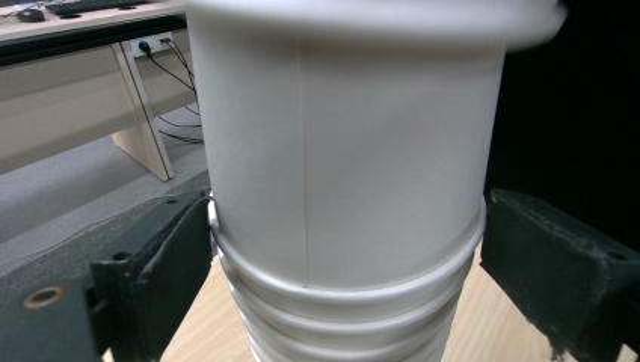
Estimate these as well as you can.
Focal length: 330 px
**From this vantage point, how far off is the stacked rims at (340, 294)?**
Around 77 mm.

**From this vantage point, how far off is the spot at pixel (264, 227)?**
Around 75 mm.

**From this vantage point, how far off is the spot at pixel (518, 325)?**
Around 334 mm.

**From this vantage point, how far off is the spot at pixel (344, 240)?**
Around 71 mm.

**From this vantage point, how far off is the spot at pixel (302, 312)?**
Around 81 mm.

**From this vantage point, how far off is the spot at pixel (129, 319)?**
Around 63 mm.

